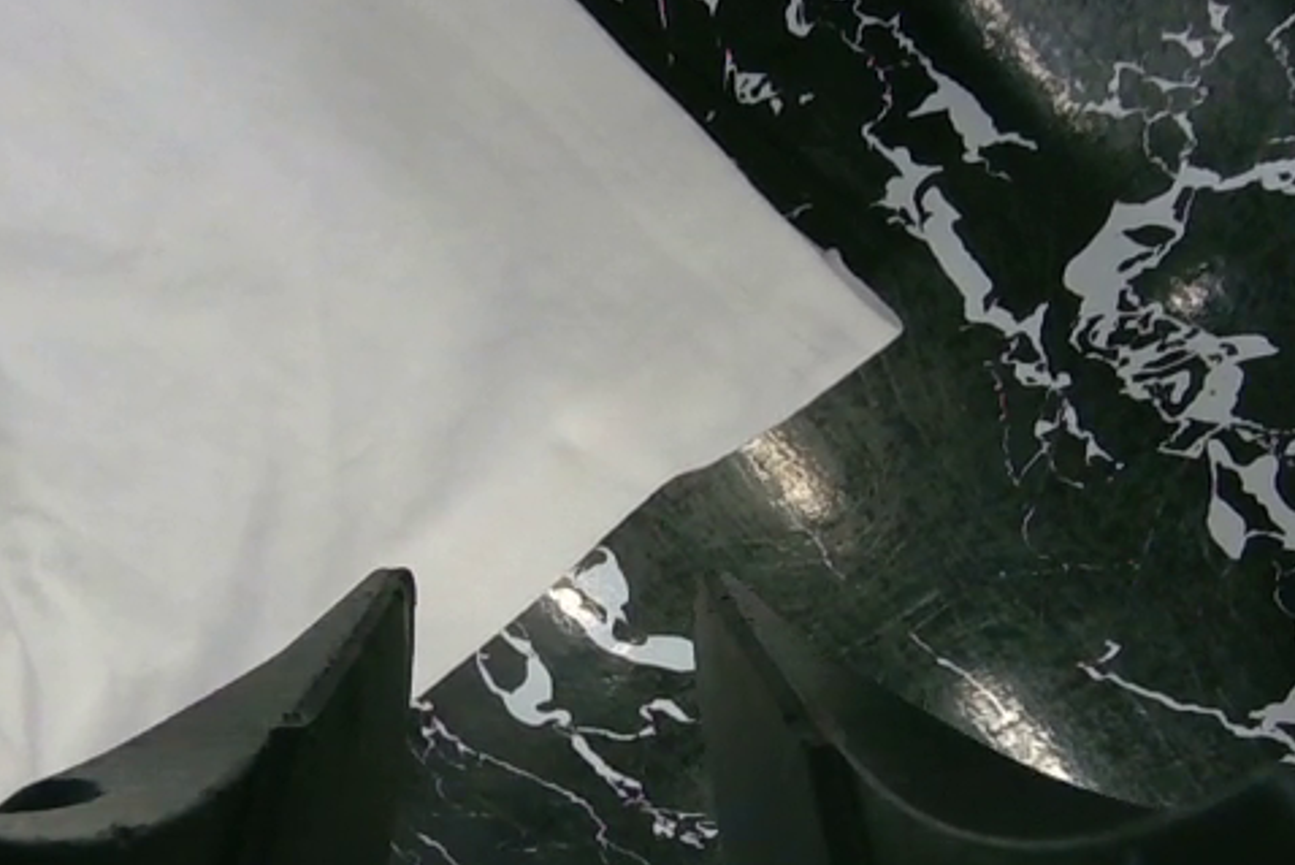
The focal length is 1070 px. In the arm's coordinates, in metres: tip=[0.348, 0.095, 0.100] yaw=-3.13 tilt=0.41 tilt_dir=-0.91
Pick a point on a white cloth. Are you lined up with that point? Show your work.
White cloth: at (272, 248)
Where the gripper would land: (661, 348)
Offset right in the picture ≈ -0.088 m
Offset up in the picture ≈ 0.013 m
Picture right, in the arm's axes = (cos(yaw), sin(yaw)) = (cos(-3.13), sin(-3.13)) = (-1.000, -0.012)
Picture up, in the arm's axes = (-sin(yaw), cos(yaw)) = (0.012, -1.000)
Move = offset right × picture right + offset up × picture up = -0.088 × (-1.000, -0.012) + 0.013 × (0.012, -1.000) = (0.088, -0.012) m
Goal = tip + move = (0.348, 0.095) + (0.088, -0.012) = (0.436, 0.083) m
Length of the move = √(0.088² + (-0.012)²) = 0.089 m
Lined up (within 0.02 m)? 0.089 ≥ 0.02, so no
